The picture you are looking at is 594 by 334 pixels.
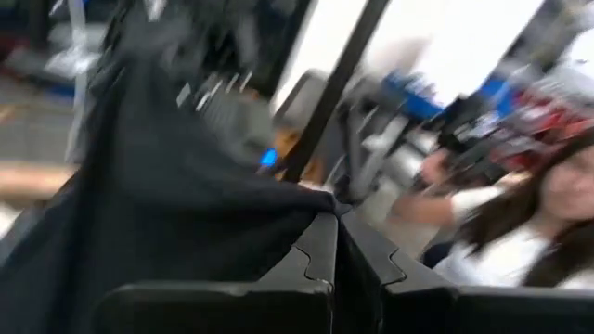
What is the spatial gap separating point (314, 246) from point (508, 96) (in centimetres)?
360.1

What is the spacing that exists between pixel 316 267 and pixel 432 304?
0.028 metres

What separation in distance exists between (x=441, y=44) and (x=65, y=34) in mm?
3151

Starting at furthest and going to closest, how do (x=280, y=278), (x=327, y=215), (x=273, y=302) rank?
(x=327, y=215) > (x=280, y=278) > (x=273, y=302)

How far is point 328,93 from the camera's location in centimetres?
66.0

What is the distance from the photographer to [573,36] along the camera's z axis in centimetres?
265.8

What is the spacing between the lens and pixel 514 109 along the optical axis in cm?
294.6

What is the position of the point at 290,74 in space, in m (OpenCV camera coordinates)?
(-0.102, -1.109, 3.492)

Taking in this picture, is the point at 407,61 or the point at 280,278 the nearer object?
the point at 280,278

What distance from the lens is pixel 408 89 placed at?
2.260 metres

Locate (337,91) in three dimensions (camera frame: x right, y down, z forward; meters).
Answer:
(0.082, -0.172, 0.656)

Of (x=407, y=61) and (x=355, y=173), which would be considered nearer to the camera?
(x=355, y=173)

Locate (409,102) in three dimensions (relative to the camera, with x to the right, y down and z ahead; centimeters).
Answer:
(82.3, -50.5, 224.3)

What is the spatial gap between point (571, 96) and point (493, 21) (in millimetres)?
999

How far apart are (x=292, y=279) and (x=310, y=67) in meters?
3.508

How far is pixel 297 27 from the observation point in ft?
10.906

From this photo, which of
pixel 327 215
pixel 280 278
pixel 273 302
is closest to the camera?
pixel 273 302

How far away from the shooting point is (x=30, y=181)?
2.067 feet

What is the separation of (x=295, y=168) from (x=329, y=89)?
207 mm

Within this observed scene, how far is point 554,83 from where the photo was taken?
9.164 ft

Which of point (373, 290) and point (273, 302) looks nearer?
point (273, 302)

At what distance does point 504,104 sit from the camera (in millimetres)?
2965

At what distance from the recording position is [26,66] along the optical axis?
2.583ft
